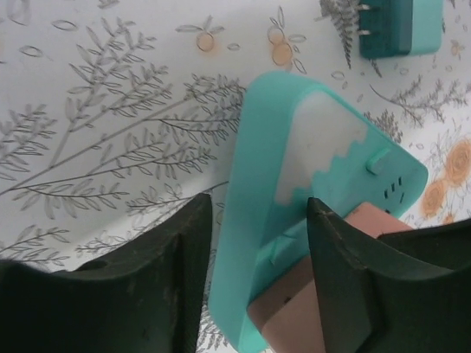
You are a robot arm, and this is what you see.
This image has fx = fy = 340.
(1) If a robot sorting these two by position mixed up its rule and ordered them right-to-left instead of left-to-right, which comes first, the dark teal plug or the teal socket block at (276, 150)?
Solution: the dark teal plug
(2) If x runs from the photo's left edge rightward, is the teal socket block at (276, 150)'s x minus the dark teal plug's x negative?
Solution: yes
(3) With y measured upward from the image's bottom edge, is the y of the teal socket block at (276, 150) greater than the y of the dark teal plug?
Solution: no
